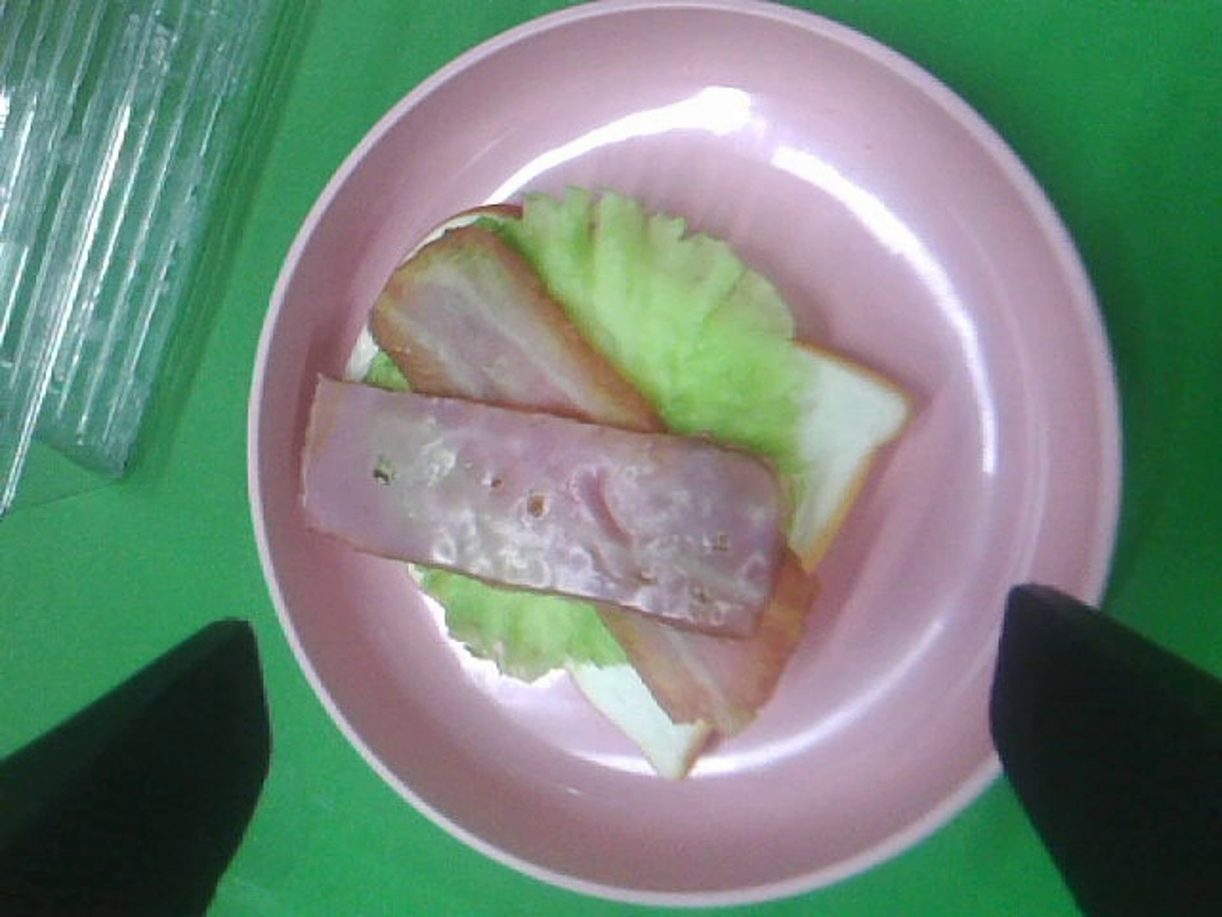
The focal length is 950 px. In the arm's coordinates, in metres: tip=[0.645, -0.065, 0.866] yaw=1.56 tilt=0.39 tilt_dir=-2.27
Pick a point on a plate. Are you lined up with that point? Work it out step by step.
Plate: pixel (760, 123)
Going straight down, the gripper lands at: (734, 512)
Error right in the image ~ 0.000 m
Error up in the image ~ 0.090 m
Image right, in the arm's axes = (cos(yaw), sin(yaw)) = (cos(1.56), sin(1.56)) = (0.011, 1.000)
Image up, in the arm's axes = (-sin(yaw), cos(yaw)) = (-1.000, 0.011)
Move = error right * image right + error up * image up = 0.000 * (0.011, 1.000) + 0.090 * (-1.000, 0.011) = (-0.090, 0.001) m
Target = tip + move = (0.645, -0.065) + (-0.090, 0.001) = (0.555, -0.064) m
Distance to move = sqrt((-0.090)**2 + 0.001**2) = 0.090 m
Lined up (within 0.02 m)? 0.090 >= 0.02, so no
